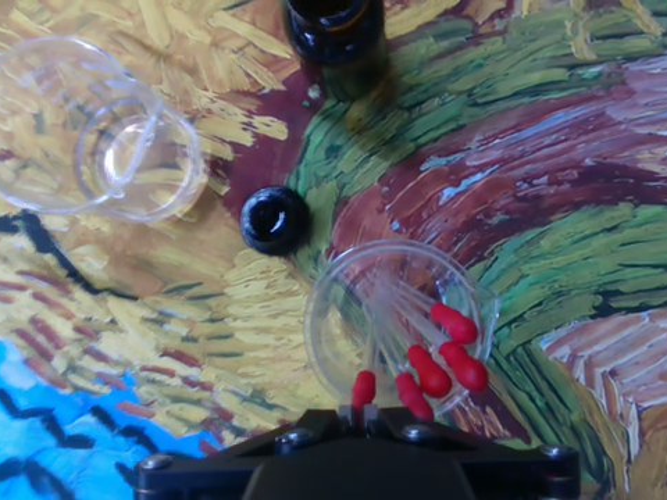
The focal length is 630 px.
Input: Let me know the depth of the dark bottle. Answer in centimeters.
Output: 30.4 cm
Input: What's the camera's distance to point 116,28 (centimeters)?
Output: 41.5 cm
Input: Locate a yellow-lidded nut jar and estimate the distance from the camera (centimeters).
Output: No yellow-lidded nut jar in view, so I can't say.
